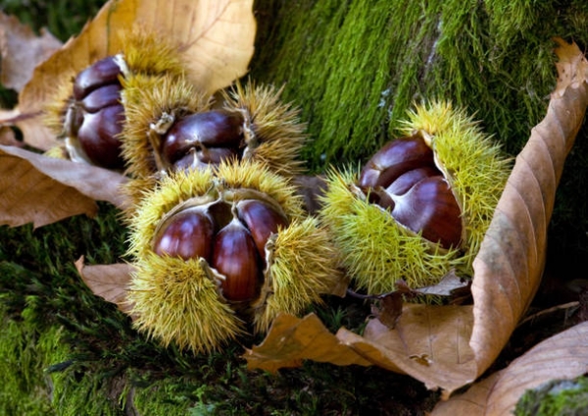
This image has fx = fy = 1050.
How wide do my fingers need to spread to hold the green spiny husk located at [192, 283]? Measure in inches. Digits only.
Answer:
2.9
